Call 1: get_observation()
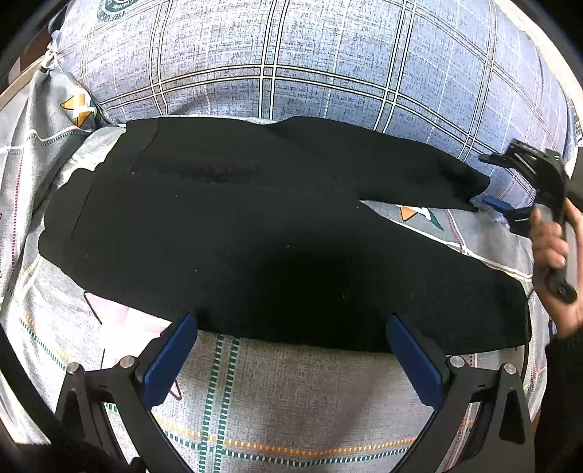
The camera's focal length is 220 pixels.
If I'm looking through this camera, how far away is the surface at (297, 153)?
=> It's about 9.8 inches away.
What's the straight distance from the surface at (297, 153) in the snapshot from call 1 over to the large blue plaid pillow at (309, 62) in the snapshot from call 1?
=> Around 5.8 inches, point to point.
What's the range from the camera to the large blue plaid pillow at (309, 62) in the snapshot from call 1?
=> That's 9.0 inches.
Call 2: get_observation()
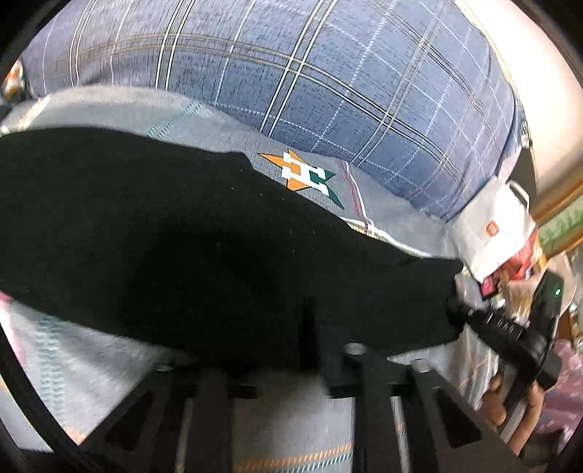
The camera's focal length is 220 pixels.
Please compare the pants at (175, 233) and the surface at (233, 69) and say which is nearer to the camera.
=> That's the pants at (175, 233).
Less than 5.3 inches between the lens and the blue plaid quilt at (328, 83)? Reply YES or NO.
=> NO
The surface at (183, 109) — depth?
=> I'd estimate 8.4 inches.
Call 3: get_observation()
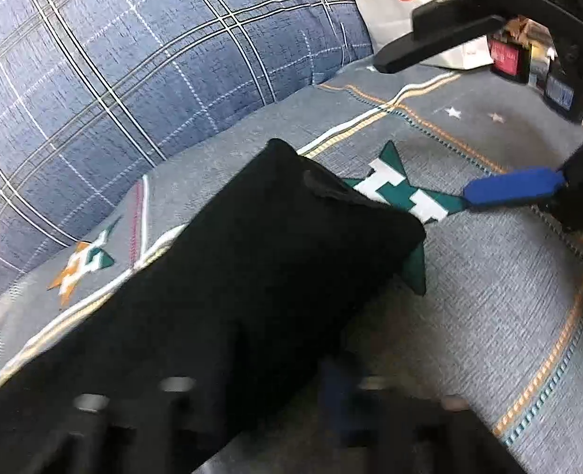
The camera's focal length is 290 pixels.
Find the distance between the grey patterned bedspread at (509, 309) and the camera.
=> 4.0 inches, roughly.
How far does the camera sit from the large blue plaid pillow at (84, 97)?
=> Its depth is about 8.8 inches.
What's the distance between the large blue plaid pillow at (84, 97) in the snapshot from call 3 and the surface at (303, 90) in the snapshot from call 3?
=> The distance is about 9.4 inches.
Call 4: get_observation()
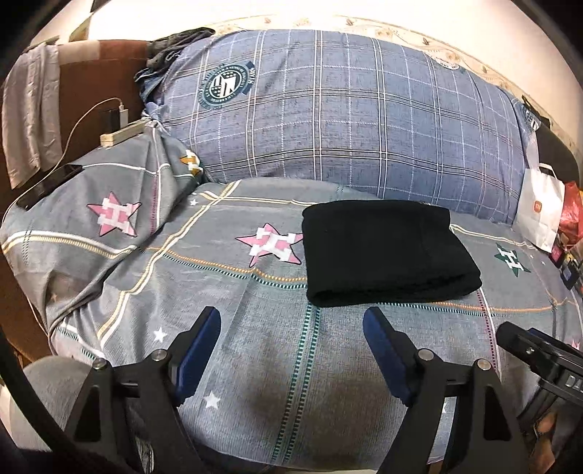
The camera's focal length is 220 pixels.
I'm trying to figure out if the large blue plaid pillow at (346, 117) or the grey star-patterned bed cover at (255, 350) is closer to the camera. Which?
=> That would be the grey star-patterned bed cover.
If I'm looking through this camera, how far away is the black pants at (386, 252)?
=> About 8.5 inches.
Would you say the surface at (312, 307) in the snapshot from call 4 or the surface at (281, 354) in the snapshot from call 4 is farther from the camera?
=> Looks like the surface at (312, 307) in the snapshot from call 4.
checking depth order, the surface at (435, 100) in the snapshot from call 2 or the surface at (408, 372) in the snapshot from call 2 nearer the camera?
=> The surface at (408, 372) in the snapshot from call 2, by the look of it.
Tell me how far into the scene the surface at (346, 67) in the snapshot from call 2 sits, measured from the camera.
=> The surface at (346, 67) in the snapshot from call 2 sits about 9.4 inches away.
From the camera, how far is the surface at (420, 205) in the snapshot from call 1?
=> That's 10.6 inches.
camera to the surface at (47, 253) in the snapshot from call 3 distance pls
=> Around 10.5 inches.
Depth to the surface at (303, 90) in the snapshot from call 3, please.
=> 11.1 inches, roughly.
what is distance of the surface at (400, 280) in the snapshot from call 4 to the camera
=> Around 7.7 inches.
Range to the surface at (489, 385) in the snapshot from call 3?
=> About 3.4 inches from the camera.
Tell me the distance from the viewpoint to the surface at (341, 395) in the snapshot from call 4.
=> The depth is 6.2 inches.
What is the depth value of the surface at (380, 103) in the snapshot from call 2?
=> Its depth is about 11.2 inches.
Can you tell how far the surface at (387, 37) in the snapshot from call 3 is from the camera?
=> That's 11.3 inches.
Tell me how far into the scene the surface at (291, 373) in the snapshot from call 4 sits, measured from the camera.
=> Looks like 6.8 inches.
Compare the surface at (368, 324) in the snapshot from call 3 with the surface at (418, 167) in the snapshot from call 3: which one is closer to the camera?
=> The closer one is the surface at (368, 324) in the snapshot from call 3.
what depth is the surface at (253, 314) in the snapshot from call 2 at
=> About 4.4 inches from the camera.
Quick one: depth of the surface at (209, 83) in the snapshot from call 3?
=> 11.3 inches from the camera.
